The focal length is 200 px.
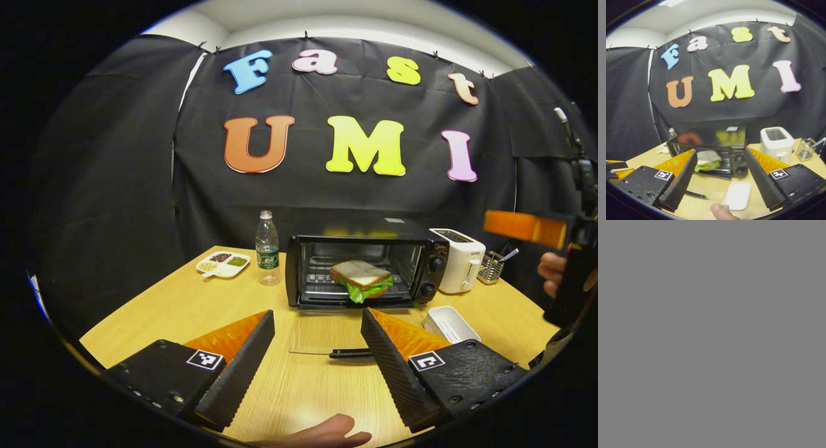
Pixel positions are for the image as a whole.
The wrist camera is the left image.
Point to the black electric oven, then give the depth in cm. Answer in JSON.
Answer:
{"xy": [362, 271], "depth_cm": 43.4}

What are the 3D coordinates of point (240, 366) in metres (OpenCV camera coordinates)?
(-0.032, 0.079, 0.072)

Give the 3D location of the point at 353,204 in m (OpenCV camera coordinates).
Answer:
(0.217, -0.090, 0.771)

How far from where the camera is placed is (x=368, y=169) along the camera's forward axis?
740 mm

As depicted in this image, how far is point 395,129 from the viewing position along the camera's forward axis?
0.689m

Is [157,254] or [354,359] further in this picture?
[157,254]

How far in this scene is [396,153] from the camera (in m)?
0.710

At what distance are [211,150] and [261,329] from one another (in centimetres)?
88.3

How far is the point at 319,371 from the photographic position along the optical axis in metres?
0.232

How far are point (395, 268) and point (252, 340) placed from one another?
1.619 ft

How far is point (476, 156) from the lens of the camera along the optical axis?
0.605 metres

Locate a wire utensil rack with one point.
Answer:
(490,268)

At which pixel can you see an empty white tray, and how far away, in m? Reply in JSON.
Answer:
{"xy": [447, 322], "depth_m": 0.276}

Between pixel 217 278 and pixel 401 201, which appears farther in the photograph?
pixel 401 201

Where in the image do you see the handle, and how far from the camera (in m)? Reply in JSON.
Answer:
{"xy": [352, 354], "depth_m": 0.243}

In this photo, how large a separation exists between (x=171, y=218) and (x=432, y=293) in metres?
1.021

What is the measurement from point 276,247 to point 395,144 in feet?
2.209

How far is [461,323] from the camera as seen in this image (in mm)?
245

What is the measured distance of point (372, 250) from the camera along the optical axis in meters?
0.583

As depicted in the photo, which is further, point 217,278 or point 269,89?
point 269,89

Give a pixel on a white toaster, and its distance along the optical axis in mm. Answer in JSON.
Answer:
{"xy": [456, 268], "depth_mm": 369}

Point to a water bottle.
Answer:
[267, 247]

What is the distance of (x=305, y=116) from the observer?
0.729 m
